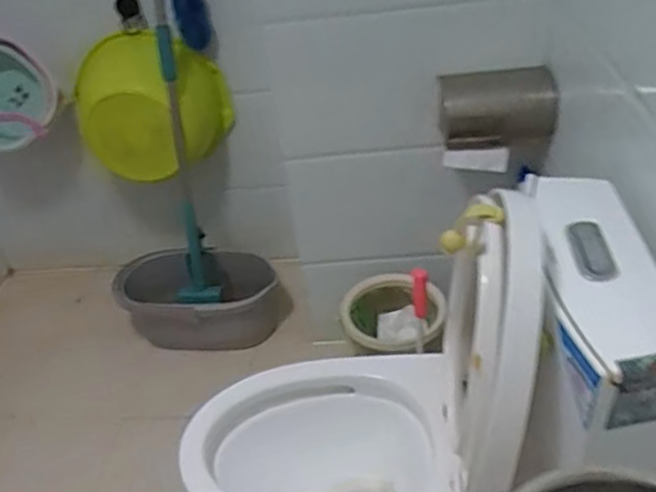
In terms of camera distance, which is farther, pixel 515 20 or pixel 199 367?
pixel 199 367

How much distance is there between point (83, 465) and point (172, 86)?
92.2cm

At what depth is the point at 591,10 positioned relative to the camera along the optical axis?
130.1 cm

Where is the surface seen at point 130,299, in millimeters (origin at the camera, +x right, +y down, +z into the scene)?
(-501, 135, 1616)

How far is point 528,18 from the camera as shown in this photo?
1509mm

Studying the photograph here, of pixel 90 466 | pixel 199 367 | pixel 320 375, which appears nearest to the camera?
pixel 320 375

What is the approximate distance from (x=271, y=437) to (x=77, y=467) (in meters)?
0.631

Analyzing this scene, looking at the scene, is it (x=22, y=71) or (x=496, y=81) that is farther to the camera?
(x=22, y=71)

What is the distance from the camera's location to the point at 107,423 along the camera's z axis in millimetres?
1569

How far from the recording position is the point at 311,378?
44.65 inches

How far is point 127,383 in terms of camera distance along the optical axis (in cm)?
166.7

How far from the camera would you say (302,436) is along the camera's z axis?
1128mm

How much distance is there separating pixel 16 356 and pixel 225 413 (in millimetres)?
931

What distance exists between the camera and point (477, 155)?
4.185 feet

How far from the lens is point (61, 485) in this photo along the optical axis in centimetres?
143.6

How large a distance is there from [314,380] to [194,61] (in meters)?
0.890

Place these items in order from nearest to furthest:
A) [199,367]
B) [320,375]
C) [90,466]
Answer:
[320,375]
[90,466]
[199,367]

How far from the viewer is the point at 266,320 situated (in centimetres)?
165.7

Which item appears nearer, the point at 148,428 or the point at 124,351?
the point at 148,428

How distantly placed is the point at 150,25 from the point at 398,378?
97.8 centimetres

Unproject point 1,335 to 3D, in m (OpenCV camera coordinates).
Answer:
(-0.916, 0.252, 1.780)

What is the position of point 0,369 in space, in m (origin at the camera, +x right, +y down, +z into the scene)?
(-0.890, 0.336, 1.723)

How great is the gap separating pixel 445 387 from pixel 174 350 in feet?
2.852
